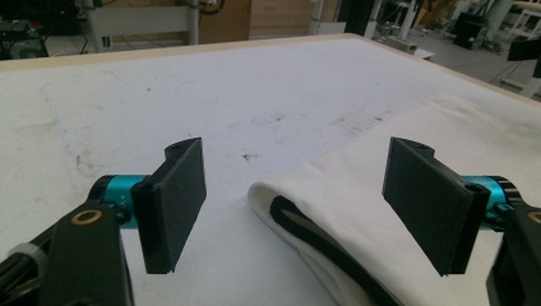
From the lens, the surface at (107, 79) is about 12.5 inches away.
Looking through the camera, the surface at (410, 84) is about 17.7 inches away.
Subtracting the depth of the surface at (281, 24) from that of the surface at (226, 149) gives -94.7 inches.
